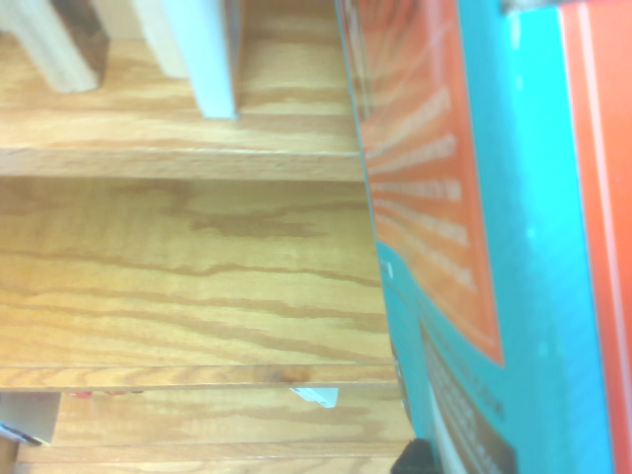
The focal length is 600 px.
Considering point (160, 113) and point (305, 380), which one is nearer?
point (160, 113)

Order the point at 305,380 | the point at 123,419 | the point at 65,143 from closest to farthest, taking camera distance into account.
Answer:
the point at 65,143, the point at 305,380, the point at 123,419

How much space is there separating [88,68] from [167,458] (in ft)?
2.40

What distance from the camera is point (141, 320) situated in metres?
0.55

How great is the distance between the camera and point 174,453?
33.38 inches

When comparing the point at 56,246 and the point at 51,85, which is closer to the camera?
the point at 51,85

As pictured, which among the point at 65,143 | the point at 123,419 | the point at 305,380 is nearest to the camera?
the point at 65,143

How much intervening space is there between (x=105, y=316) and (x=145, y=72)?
35.7 centimetres

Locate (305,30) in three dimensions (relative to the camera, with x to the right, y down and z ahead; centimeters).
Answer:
(-0.5, -8.7, 26.0)

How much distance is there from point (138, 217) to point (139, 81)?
373mm

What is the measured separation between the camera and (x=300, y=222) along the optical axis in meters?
0.60

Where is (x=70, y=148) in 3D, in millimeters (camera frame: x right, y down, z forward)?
(-92, -31, 224)

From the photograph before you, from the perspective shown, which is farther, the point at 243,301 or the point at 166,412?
the point at 166,412

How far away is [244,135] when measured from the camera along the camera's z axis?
0.23 m

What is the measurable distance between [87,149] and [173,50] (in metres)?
0.05

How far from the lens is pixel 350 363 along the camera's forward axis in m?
0.53

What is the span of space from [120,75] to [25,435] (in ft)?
2.35

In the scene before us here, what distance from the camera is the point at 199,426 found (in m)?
0.87

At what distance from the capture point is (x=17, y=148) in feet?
0.73

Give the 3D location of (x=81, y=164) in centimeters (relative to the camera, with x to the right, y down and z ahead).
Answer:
(-9.1, -2.6, 23.1)

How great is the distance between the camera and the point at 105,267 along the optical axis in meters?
0.57

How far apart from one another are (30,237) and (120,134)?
16.07 inches

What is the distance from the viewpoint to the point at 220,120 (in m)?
0.23
